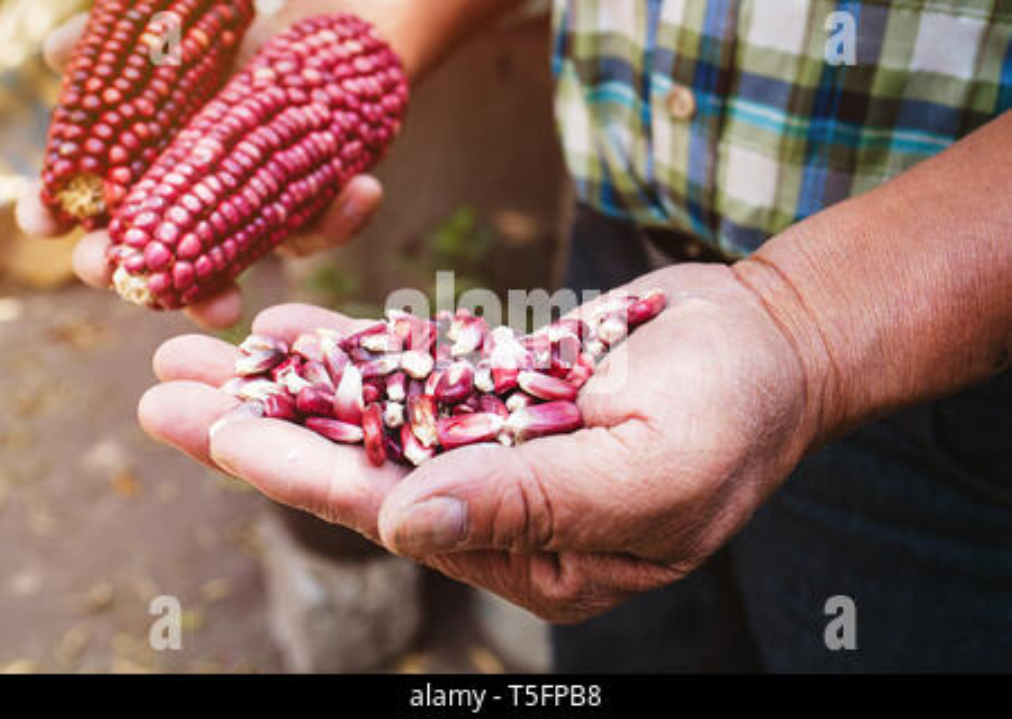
**Question:** Estimate depth: the red corn cob at (257, 162).
**Answer:** 38.2 cm

